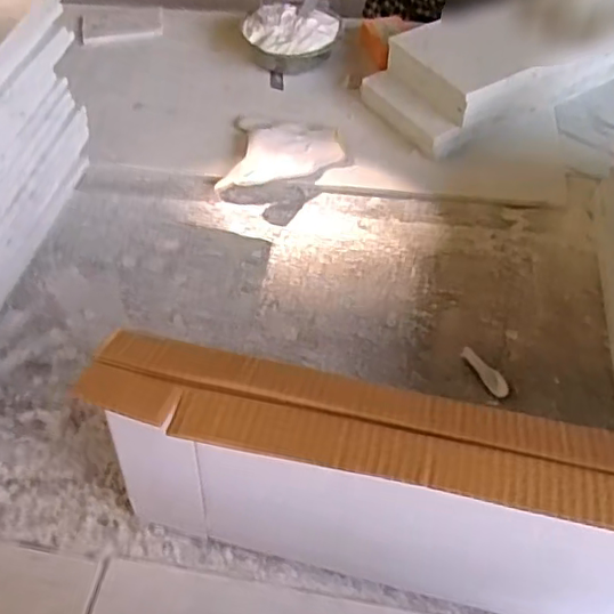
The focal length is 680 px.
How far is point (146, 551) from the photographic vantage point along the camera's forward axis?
1.842 feet

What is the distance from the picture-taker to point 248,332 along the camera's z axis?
0.702m

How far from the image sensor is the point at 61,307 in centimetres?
72.2

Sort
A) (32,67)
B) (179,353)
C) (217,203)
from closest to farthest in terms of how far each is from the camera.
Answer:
(179,353)
(32,67)
(217,203)

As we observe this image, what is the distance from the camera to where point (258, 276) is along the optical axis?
0.752 meters

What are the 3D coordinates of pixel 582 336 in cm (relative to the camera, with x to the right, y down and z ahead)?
(28.4, 3.0, 70.4)

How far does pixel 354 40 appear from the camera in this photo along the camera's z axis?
3.286 ft

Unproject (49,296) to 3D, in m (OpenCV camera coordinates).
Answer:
(-0.279, -0.012, 0.730)

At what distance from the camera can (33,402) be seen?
64.8 cm

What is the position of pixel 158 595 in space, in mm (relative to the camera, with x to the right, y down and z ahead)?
(-118, 229, 535)

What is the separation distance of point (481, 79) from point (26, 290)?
57.8 centimetres

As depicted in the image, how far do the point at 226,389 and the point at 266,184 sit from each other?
0.443 m

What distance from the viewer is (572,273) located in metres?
0.756

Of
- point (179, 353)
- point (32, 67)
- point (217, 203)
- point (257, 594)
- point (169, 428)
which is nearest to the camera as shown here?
point (169, 428)

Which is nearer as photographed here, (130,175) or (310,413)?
(310,413)

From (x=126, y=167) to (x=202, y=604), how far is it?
0.553 metres

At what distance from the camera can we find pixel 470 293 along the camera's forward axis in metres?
0.741

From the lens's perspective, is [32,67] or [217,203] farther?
[217,203]

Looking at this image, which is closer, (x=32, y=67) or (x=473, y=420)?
(x=473, y=420)

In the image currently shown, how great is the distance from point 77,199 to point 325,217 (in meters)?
0.307

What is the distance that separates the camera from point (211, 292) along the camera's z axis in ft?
2.425

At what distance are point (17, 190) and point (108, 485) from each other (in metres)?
0.315

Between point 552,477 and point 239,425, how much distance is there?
0.185 metres
